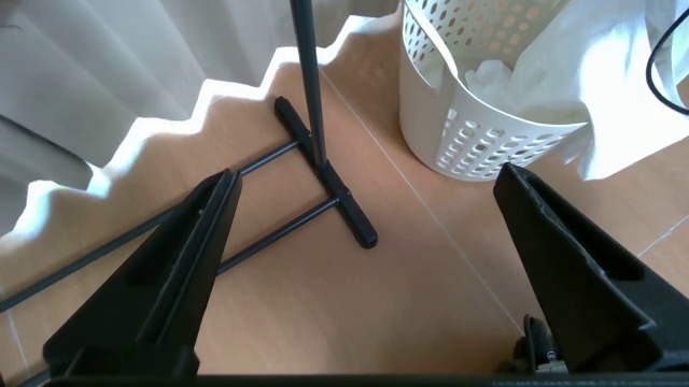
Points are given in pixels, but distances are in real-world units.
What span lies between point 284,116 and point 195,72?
21.2 cm

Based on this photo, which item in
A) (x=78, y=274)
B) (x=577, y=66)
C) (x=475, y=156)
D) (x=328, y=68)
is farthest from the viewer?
(x=328, y=68)

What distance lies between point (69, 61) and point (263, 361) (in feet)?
2.067

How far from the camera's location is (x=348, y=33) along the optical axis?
0.931m

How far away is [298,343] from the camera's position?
68.9cm

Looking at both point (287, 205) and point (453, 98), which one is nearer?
point (453, 98)

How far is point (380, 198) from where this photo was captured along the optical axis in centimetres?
78.8

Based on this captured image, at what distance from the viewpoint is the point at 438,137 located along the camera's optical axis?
0.639m

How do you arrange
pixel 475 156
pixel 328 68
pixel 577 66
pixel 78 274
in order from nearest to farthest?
pixel 577 66 → pixel 475 156 → pixel 78 274 → pixel 328 68

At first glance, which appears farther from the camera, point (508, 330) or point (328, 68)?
point (328, 68)

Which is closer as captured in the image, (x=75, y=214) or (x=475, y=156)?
(x=475, y=156)

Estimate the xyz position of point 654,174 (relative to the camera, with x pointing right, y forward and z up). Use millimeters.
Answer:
(720, 807, 36)

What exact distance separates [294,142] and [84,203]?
19.18 inches

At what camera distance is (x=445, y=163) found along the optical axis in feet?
2.354

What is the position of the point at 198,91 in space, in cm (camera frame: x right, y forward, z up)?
(-32.2, 81.1, 22.6)

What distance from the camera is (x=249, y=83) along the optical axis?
32.67 inches

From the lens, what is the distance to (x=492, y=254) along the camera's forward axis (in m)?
0.744

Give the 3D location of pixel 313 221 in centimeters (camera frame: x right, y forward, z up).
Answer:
(-5.7, 77.0, -6.7)

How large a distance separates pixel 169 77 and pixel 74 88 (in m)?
0.159

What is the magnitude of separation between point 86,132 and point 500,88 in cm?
87.3

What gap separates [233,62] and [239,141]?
0.175 m

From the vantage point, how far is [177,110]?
0.771 metres

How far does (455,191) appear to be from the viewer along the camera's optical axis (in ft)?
2.599
